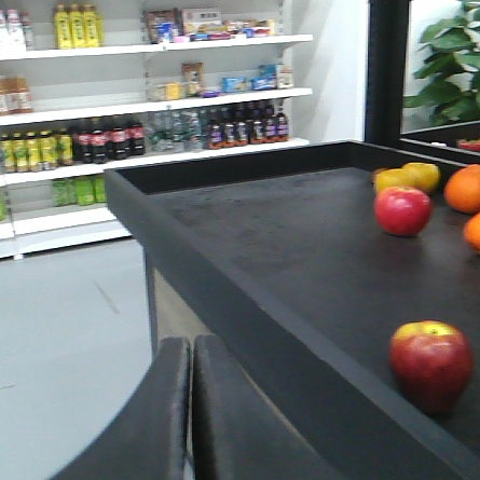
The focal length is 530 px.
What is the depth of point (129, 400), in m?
0.09
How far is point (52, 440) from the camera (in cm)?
149.4
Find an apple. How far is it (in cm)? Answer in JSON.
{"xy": [430, 356], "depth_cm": 49.8}
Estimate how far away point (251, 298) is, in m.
0.62
